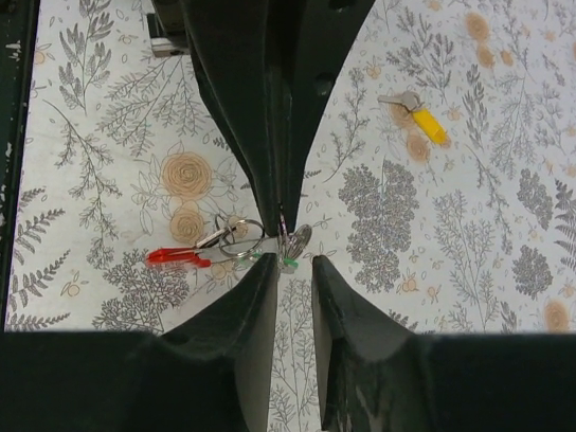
From the lens, the surface at (64, 15) is about 319 mm away.
Between the surface at (248, 374) and the surface at (317, 35), the one that lies farther from the camera is the surface at (317, 35).
Compared with the surface at (490, 250), the surface at (554, 50) is farther from the lens by 116 mm.
As for the surface at (86, 163) and the surface at (426, 154), the farther away is the surface at (426, 154).
Measured in 3D, the distance from the surface at (554, 50) to the surface at (86, 163) is 599 mm.
The actual distance between the surface at (248, 374) and the surface at (64, 15) is close to 354 mm.
